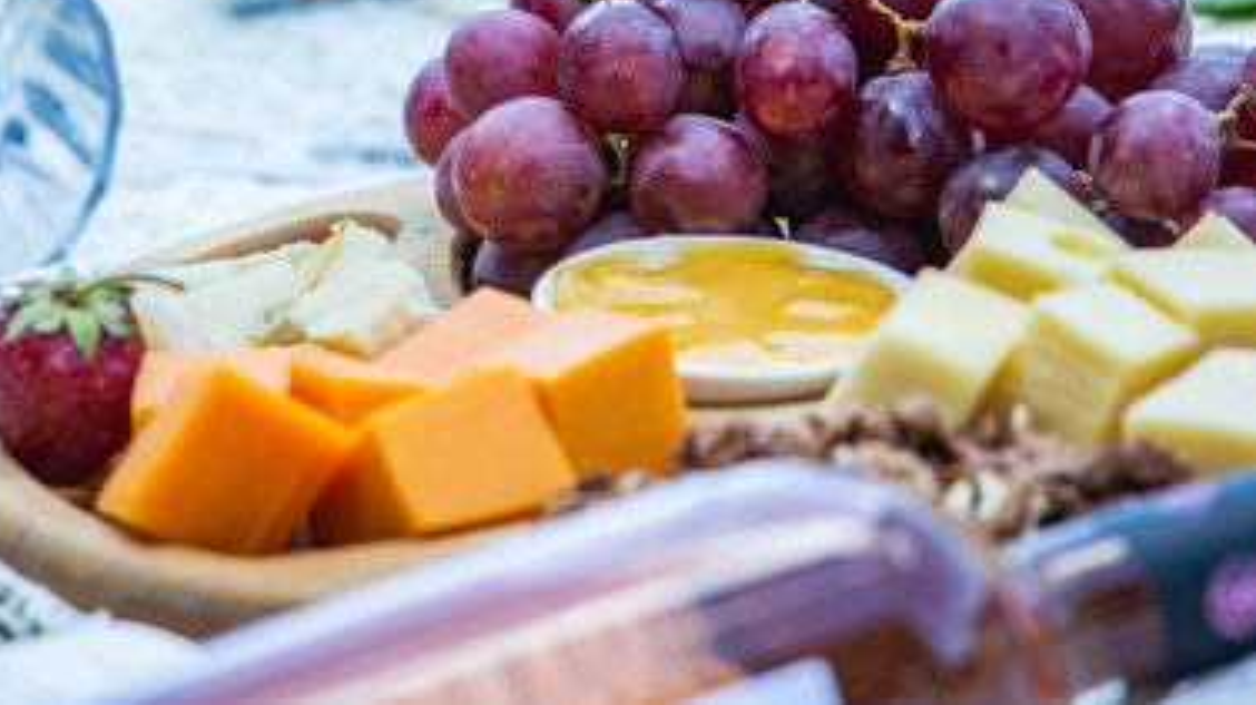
[INFO] width of the orange cheese cube seen at column 225, row 466 in scene: 26 millimetres
[INFO] longest extent of the glass bowl of honey seen at column 736, row 309: 52 millimetres
[INFO] 3D dist the orange cheese cube seen at column 225, row 466 to the cheese cube seen at column 445, row 462: 31 millimetres
